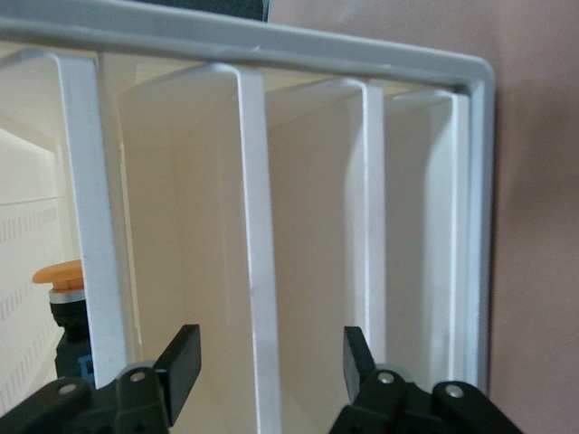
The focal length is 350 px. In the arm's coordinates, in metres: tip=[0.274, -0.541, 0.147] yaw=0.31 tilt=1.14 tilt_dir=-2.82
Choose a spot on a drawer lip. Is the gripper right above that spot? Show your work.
Drawer lip: at (258, 226)
Where the gripper would land: (270, 353)
Error right in the picture ≈ -0.002 m
Error up in the picture ≈ 0.059 m
Picture right, in the arm's axes = (cos(yaw), sin(yaw)) = (cos(0.31), sin(0.31)) = (0.952, 0.305)
Picture up, in the arm's axes = (-sin(yaw), cos(yaw)) = (-0.305, 0.952)
Move = error right × picture right + error up × picture up = -0.002 × (0.952, 0.305) + 0.059 × (-0.305, 0.952) = (-0.020, 0.056) m
New position = tip + move = (0.274, -0.541) + (-0.020, 0.056) = (0.254, -0.485) m
Length of the move = √((-0.020)² + 0.056²) = 0.059 m
Lined up (within 0.02 m)? 0.059 ≥ 0.02, so no
